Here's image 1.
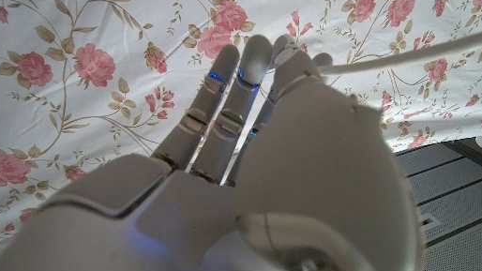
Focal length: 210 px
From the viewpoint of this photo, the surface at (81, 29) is 33.3 centimetres away.
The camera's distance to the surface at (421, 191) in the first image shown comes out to 140.7 centimetres.
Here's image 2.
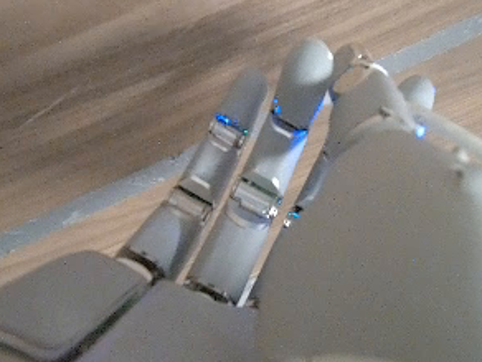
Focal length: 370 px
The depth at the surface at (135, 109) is 18.3 centimetres.
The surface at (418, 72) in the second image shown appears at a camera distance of 23.4 centimetres.
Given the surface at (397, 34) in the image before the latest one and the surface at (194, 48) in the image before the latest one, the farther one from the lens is the surface at (397, 34) in the image before the latest one.
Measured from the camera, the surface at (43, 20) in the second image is 14.0 centimetres away.
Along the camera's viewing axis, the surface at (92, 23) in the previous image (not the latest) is 33.3 centimetres out.
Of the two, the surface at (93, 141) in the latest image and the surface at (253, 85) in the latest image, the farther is the surface at (93, 141) in the latest image.
